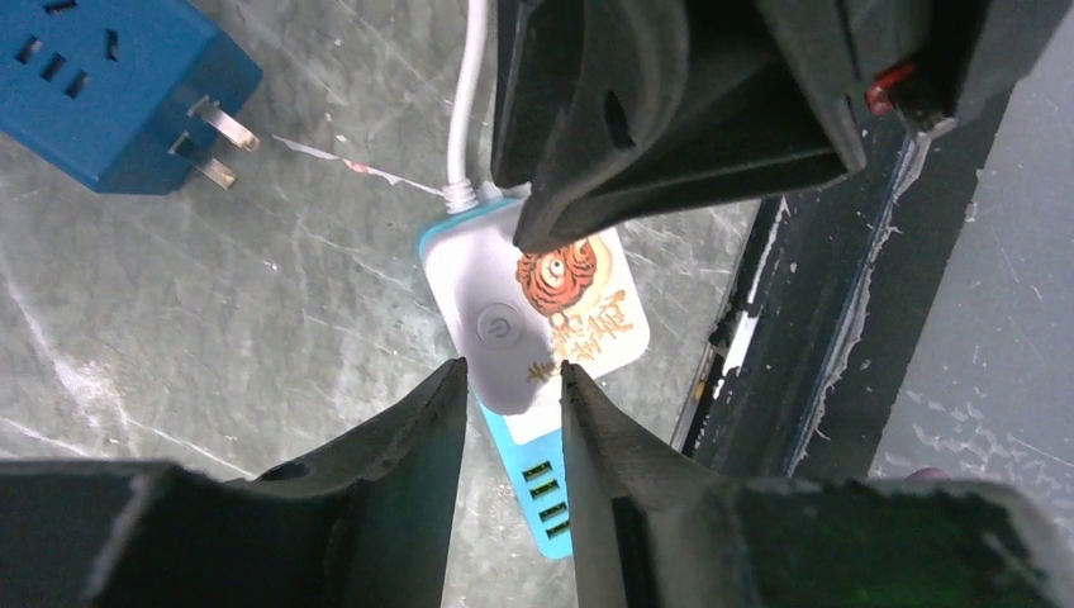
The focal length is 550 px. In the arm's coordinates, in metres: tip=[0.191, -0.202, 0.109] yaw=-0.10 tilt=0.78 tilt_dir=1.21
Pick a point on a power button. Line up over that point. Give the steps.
Power button: pixel (502, 322)
Where the gripper would land: (506, 363)
Gap right in the picture ~ -0.002 m
Gap up in the picture ~ 0.012 m
Picture right, in the arm's axes = (cos(yaw), sin(yaw)) = (cos(-0.10), sin(-0.10)) = (0.995, -0.100)
Picture up, in the arm's axes = (-sin(yaw), cos(yaw)) = (0.100, 0.995)
Move = gap right * picture right + gap up * picture up = -0.002 * (0.995, -0.100) + 0.012 * (0.100, 0.995) = (-0.001, 0.012) m
Target = tip + move = (0.191, -0.202) + (-0.001, 0.012) = (0.190, -0.190) m
Distance to move = sqrt((-0.001)**2 + 0.012**2) = 0.012 m
Lined up before moving (within 0.02 m)? 0.012 < 0.02, so yes
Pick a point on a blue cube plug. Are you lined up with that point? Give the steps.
Blue cube plug: pixel (128, 81)
Where the gripper would land: (506, 363)
Gap right in the picture ~ -0.102 m
Gap up in the picture ~ 0.077 m
Picture right, in the arm's axes = (cos(yaw), sin(yaw)) = (cos(-0.10), sin(-0.10)) = (0.995, -0.100)
Picture up, in the arm's axes = (-sin(yaw), cos(yaw)) = (0.100, 0.995)
Move = gap right * picture right + gap up * picture up = -0.102 * (0.995, -0.100) + 0.077 * (0.100, 0.995) = (-0.094, 0.087) m
Target = tip + move = (0.191, -0.202) + (-0.094, 0.087) = (0.097, -0.115) m
Distance to move = sqrt((-0.094)**2 + 0.087**2) = 0.128 m
Lined up (within 0.02 m)? 0.128 >= 0.02, so no
